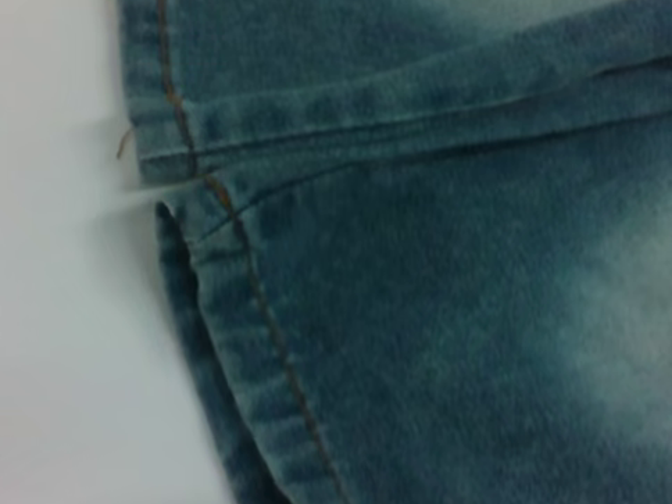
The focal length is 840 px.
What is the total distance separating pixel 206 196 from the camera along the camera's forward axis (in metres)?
0.212

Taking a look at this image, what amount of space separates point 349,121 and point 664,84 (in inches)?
3.72

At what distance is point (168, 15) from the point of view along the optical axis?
9.59 inches

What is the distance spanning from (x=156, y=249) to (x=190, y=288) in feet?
0.051

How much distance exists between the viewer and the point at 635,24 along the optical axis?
0.229m

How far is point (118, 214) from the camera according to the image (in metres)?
0.224

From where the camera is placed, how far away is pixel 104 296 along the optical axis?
0.216 meters

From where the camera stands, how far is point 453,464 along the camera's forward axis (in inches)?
8.10

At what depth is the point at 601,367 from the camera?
219 mm

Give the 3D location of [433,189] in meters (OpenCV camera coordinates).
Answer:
(0.026, -0.017, 0.228)

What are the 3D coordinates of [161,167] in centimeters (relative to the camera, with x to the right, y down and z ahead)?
(-4.6, -2.2, 22.2)

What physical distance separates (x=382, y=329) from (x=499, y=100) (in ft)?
0.222

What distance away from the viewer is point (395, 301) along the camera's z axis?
217mm

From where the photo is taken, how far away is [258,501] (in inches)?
7.90

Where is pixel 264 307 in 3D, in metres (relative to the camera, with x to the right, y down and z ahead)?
(-0.018, 0.014, 0.212)

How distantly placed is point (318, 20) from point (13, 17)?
3.47 inches

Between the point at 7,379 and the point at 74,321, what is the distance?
0.021m

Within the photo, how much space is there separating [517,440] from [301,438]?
5.2 cm
